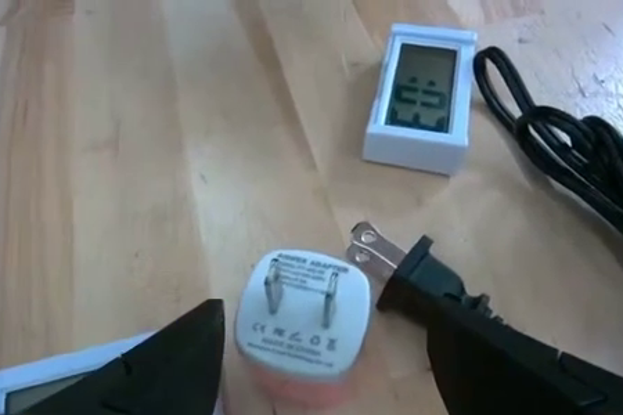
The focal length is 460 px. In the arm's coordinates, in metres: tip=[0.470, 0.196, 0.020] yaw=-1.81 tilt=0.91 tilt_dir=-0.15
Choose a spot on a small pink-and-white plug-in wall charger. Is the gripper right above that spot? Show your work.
Small pink-and-white plug-in wall charger: at (301, 329)
Where the gripper would land: (337, 325)
Gap right in the picture ≈ -0.008 m
Gap up in the picture ≈ -0.004 m
Picture right, in the arm's axes = (cos(yaw), sin(yaw)) = (cos(-1.81), sin(-1.81)) = (-0.237, -0.972)
Picture up, in the arm's axes = (-sin(yaw), cos(yaw)) = (0.972, -0.237)
Move = gap right * picture right + gap up * picture up = -0.008 * (-0.237, -0.972) + (-0.004) * (0.972, -0.237) = (-0.002, 0.009) m
Target = tip + move = (0.470, 0.196) + (-0.002, 0.009) = (0.468, 0.205) m
Length of the move = sqrt((-0.002)^2 + 0.009^2) = 0.009 m
Lined up (within 0.02 m)? 0.009 < 0.02, so yes
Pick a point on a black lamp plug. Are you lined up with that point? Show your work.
Black lamp plug: at (420, 277)
Where the gripper would land: (337, 325)
Gap right in the picture ≈ 0.023 m
Gap up in the picture ≈ 0.017 m
Picture right, in the arm's axes = (cos(yaw), sin(yaw)) = (cos(-1.81), sin(-1.81)) = (-0.237, -0.972)
Picture up, in the arm's axes = (-sin(yaw), cos(yaw)) = (0.972, -0.237)
Move = gap right * picture right + gap up * picture up = 0.023 * (-0.237, -0.972) + 0.017 * (0.972, -0.237) = (0.011, -0.026) m
Target = tip + move = (0.470, 0.196) + (0.011, -0.026) = (0.481, 0.170) m
Length of the move = sqrt(0.011^2 + (-0.026)^2) = 0.028 m
Lined up (within 0.02 m)? 0.028 >= 0.02, so no
